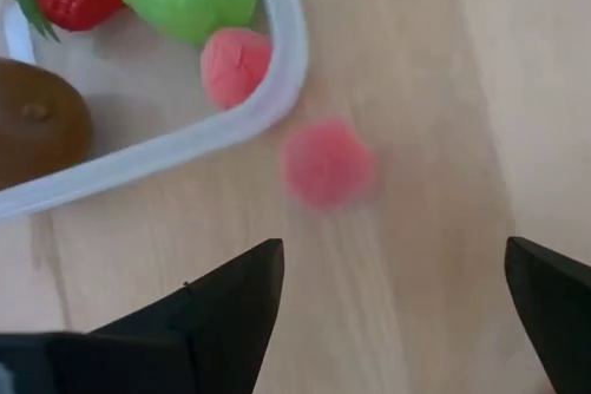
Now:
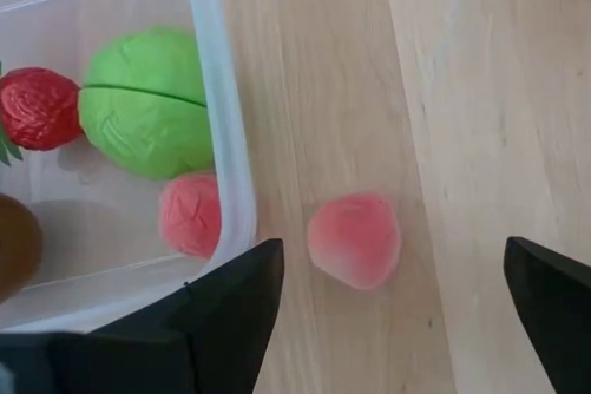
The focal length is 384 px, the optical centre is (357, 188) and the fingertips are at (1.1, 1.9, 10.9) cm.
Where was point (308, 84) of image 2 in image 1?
out of view
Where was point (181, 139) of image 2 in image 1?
out of view
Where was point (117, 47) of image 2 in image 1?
out of view
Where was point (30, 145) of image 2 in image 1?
[65, 21]
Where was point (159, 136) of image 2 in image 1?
out of view
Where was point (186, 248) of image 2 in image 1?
[233, 101]
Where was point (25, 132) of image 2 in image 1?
[58, 1]
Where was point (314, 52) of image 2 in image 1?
out of view
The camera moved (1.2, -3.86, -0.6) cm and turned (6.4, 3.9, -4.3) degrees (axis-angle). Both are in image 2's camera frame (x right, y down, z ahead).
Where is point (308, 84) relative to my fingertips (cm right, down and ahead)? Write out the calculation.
Match in image 1: out of view, so can't triangulate
Depth ≈ 16.1 cm
Right of the camera = (x − centre x) × depth / focal length = (308 − 357) × 16.1 / 384 = -2.1 cm
Down from the camera = (y − centre y) × depth / focal length = (84 − 188) × 16.1 / 384 = -4.4 cm
From the fingertips = (right, down, depth) − fingertips = (-2.1, -4.4, 16.1) − (1.1, 1.9, 10.9) = (-3.2, -6.3, 5.2) cm
Would closing now pinch that exact spot? no
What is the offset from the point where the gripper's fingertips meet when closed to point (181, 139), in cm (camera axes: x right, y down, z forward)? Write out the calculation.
Match in image 1: out of view, so can't triangulate
Depth ≈ 12.6 cm
Right of the camera = (x − centre x) × depth / focal length = (181 − 357) × 12.6 / 384 = -5.8 cm
Down from the camera = (y − centre y) × depth / focal length = (139 − 188) × 12.6 / 384 = -1.6 cm
From the fingertips = (right, down, depth) − fingertips = (-5.8, -1.6, 12.6) − (1.1, 1.9, 10.9) = (-6.9, -3.5, 1.7) cm
Would closing now pinch that exact spot? no
